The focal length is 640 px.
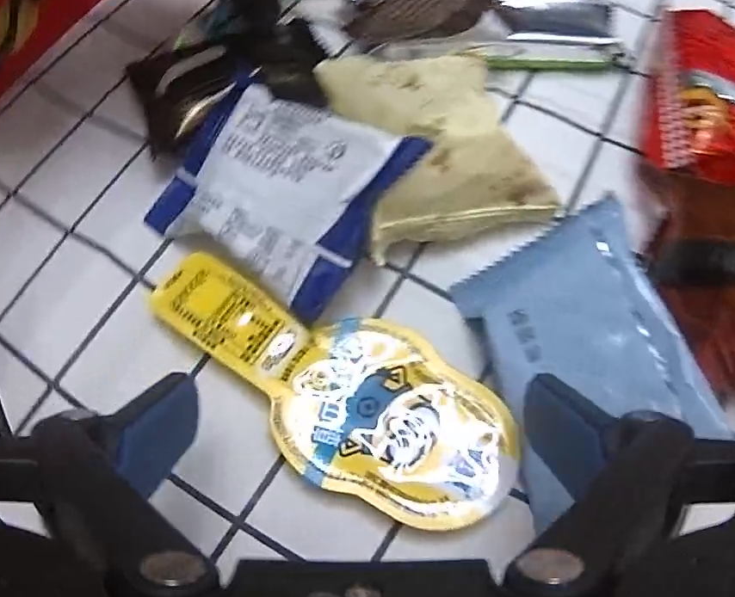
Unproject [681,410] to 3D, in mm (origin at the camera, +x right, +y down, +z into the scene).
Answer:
(84, 32, 156)

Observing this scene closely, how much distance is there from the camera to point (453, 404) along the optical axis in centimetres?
17.9

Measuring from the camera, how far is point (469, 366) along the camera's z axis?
0.641 ft

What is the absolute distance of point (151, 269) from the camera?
21.0 cm

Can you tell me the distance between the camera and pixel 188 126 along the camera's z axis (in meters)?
0.213

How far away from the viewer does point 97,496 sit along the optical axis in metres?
0.070

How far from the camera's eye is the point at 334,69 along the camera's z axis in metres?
0.214

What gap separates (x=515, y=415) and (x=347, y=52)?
6.69 inches

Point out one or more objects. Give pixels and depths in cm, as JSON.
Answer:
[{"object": "yellow pouch", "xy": [379, 415], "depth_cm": 17.9}]

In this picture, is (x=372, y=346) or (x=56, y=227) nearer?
(x=372, y=346)

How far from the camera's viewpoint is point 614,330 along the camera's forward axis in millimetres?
169

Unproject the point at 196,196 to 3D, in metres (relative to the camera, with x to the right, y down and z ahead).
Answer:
(-0.056, -0.033, 0.202)

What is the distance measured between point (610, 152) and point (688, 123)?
0.124 feet

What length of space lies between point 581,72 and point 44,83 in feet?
0.789

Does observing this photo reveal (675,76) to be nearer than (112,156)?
Yes

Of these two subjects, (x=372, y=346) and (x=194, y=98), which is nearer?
(x=372, y=346)

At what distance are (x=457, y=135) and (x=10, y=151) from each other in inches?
7.29

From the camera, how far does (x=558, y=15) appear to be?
9.45 inches
